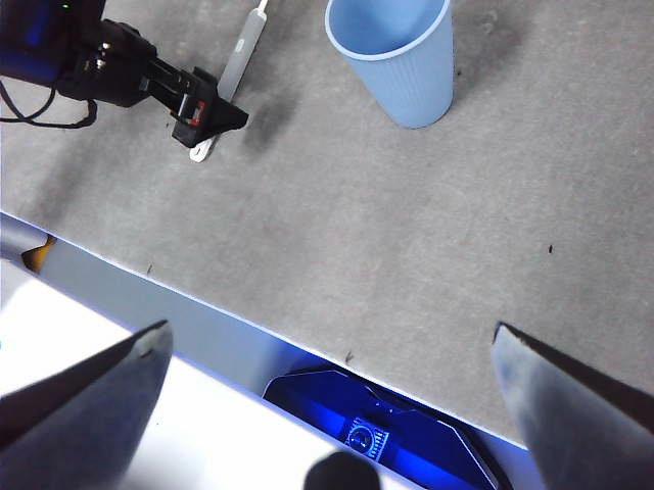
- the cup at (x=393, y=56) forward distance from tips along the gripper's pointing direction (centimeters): 18.9
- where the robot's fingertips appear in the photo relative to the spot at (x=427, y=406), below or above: above
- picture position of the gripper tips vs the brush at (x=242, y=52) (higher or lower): lower
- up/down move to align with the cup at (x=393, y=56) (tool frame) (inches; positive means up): 3.0
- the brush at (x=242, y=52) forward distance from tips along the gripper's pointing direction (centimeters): 39.7
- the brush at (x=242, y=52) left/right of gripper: left
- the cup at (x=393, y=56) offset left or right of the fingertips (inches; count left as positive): -1.4
